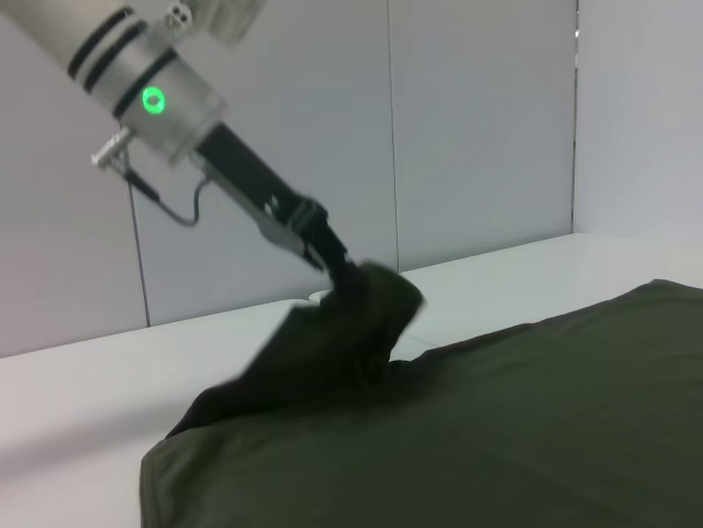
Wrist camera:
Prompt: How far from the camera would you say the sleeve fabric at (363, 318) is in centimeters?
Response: 56.3

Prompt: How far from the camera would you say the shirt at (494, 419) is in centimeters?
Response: 49.9

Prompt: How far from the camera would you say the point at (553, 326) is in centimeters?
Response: 70.9

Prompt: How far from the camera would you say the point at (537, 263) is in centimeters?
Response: 102.0

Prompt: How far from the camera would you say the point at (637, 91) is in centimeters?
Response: 108.5

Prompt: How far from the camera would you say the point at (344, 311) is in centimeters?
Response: 56.4

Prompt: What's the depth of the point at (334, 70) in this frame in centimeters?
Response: 91.1

